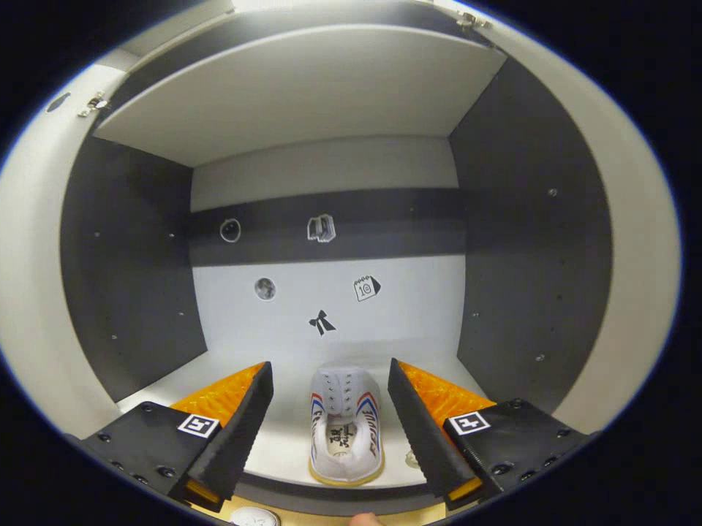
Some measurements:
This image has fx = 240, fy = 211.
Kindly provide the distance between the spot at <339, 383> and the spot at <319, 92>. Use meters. 0.401 meters.
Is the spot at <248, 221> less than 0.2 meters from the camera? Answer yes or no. No.
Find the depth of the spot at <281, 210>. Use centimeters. 35.5 centimeters.
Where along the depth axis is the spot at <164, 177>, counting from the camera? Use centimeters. 28.1 centimeters.
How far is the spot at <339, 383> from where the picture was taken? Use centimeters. 25.4 centimeters.
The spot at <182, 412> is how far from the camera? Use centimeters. 5.8 centimeters.
